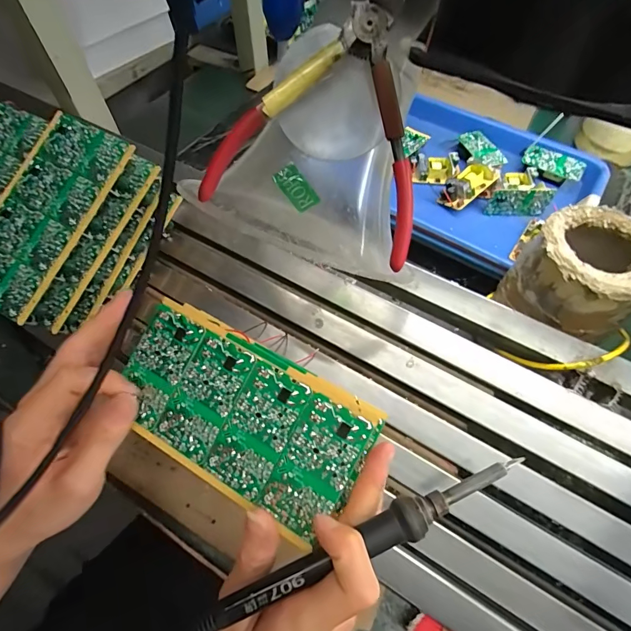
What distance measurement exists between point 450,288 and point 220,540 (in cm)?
29.1

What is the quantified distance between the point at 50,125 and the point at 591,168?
62.2 centimetres

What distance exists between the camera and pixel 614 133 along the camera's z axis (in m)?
0.575

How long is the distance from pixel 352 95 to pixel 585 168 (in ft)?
1.503

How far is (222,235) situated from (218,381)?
0.633 ft

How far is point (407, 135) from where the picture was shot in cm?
54.7

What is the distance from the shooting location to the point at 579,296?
0.296 m

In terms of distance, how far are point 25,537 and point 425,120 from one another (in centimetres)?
65.2

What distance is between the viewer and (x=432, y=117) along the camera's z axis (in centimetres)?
58.2

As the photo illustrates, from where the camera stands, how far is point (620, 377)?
288mm

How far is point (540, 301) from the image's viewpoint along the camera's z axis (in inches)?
12.53

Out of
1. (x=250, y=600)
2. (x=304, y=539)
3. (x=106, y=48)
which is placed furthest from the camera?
(x=106, y=48)

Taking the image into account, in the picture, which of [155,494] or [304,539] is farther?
[155,494]

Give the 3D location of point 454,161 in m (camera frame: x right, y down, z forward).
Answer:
(0.191, -0.212, 0.528)

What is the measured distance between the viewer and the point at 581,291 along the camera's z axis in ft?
0.961

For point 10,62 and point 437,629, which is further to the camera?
point 10,62

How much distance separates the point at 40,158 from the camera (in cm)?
31.3

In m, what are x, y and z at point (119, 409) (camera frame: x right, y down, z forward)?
(-0.121, 0.058, 0.238)

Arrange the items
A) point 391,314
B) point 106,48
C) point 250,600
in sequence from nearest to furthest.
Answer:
1. point 250,600
2. point 391,314
3. point 106,48

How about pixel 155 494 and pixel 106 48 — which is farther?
pixel 106 48

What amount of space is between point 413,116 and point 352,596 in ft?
1.986

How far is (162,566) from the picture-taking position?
459 mm

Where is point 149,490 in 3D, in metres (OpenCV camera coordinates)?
(-0.149, 0.157, 0.345)
